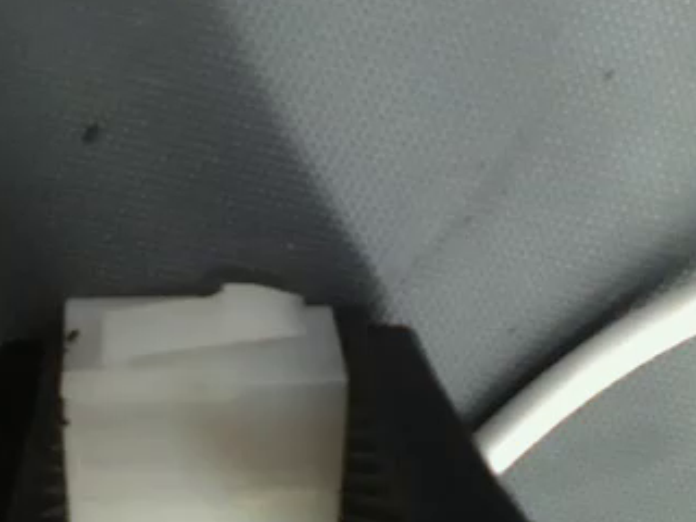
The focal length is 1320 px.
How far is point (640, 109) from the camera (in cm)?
11.1
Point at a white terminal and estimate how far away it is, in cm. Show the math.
Pixel: (203, 401)
Endpoints: (66, 446), (344, 428)
Span in the image = √((344 − 66)² + (446 − 428)²) = 279 px
Actual span ≈ 2.3 cm
Depth = focal length × actual span ÷ span in the image = 1320 × 2.3 ÷ 279 = 10.9 cm
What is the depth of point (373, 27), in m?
0.107
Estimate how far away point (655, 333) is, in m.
0.119
